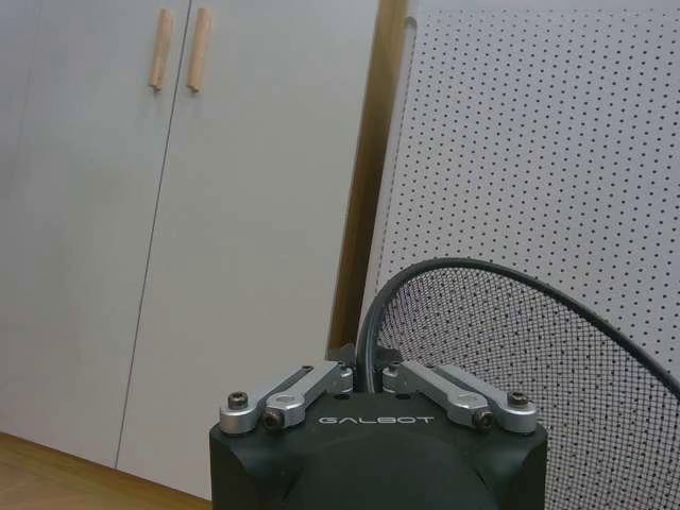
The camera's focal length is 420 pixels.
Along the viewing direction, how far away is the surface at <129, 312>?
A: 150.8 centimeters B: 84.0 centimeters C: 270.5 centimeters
B

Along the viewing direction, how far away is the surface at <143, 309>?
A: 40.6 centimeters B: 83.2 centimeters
B

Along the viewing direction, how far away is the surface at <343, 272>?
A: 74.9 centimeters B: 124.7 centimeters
A

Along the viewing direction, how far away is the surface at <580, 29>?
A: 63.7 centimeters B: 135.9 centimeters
A

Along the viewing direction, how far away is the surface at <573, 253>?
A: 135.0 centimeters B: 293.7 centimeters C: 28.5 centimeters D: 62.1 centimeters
D

